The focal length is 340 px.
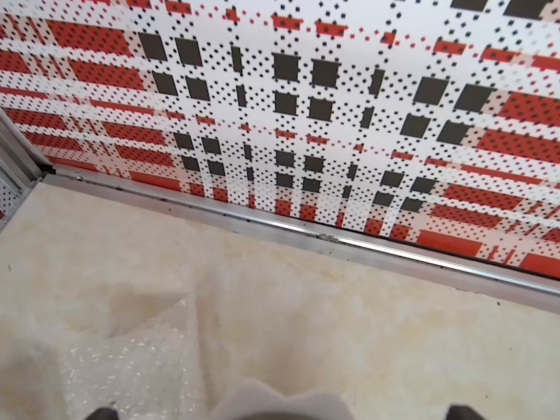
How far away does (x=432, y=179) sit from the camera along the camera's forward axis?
0.333 m

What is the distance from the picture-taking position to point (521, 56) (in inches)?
9.06

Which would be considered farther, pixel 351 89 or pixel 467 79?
pixel 351 89

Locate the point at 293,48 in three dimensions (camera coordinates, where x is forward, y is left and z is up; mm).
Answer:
(264, -10, 112)

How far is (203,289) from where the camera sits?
1.141ft

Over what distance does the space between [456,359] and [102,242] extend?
377 millimetres

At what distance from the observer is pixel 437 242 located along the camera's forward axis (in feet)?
1.329

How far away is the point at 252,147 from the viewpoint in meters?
0.358

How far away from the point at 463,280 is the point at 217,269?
0.258m

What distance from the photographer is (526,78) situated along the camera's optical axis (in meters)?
0.240

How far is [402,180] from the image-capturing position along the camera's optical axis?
34.4 cm

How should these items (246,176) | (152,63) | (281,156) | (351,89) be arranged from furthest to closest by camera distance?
(246,176)
(281,156)
(152,63)
(351,89)

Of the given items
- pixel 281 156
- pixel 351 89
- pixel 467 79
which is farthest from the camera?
pixel 281 156

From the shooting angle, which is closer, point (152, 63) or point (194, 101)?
point (152, 63)

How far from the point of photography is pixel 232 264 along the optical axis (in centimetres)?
36.4

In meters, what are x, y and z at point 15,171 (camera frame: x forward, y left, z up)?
(0.429, 0.329, 0.044)

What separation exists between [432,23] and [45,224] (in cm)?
41.8

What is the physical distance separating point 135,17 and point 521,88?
0.943 ft

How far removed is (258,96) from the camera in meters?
0.305

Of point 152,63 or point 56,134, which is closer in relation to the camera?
point 152,63

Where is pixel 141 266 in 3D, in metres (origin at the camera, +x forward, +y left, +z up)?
(0.362, 0.147, -0.056)

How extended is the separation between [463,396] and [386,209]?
0.603ft

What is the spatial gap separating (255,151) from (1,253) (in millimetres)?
294
